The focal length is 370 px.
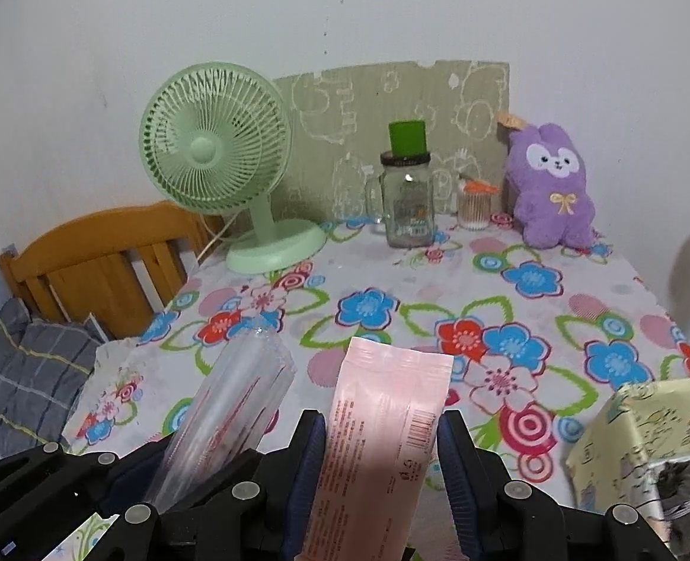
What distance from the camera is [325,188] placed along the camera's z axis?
2.210ft

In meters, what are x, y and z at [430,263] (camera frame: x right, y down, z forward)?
(0.119, -0.025, 0.502)

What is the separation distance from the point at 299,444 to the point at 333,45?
629 mm

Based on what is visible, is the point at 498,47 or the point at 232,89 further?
the point at 498,47

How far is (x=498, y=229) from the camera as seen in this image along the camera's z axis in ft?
1.880

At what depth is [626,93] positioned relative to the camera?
0.458 meters

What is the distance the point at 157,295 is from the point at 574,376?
2.961ft

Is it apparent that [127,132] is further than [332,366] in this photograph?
Yes

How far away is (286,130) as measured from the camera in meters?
0.437

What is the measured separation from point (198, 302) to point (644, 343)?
1.939ft

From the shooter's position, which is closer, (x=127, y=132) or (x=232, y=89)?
(x=232, y=89)

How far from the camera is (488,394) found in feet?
0.960

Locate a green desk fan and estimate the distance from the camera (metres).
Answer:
[218,159], 0.430 metres

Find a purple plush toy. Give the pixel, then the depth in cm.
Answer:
(552,190), 47.7 cm

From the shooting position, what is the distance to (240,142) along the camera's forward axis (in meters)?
0.423

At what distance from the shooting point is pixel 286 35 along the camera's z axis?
0.531m

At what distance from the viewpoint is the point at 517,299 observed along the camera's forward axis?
0.403 metres

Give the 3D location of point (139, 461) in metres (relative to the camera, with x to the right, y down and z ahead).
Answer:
(-0.072, 0.058, 0.099)

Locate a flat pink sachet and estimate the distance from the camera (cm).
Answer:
(377, 456), 11.1 cm

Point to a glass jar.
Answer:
[409, 201]

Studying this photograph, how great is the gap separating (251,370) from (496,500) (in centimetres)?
8.9

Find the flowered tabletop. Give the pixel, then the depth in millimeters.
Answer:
(502, 302), 401 millimeters
